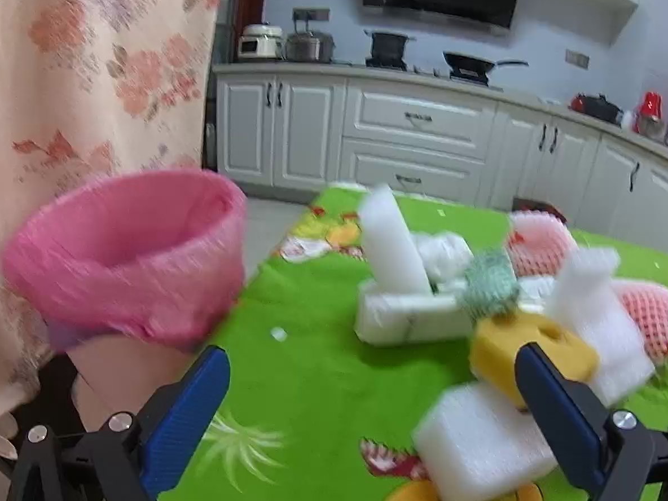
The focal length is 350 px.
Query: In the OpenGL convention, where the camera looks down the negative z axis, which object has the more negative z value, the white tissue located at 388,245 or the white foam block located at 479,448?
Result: the white tissue
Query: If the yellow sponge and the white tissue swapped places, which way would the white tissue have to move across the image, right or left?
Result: right
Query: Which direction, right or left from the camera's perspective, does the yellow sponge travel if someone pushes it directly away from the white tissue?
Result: right
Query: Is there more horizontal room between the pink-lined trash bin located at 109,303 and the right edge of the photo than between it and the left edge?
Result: yes
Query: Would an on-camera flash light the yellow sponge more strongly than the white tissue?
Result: yes
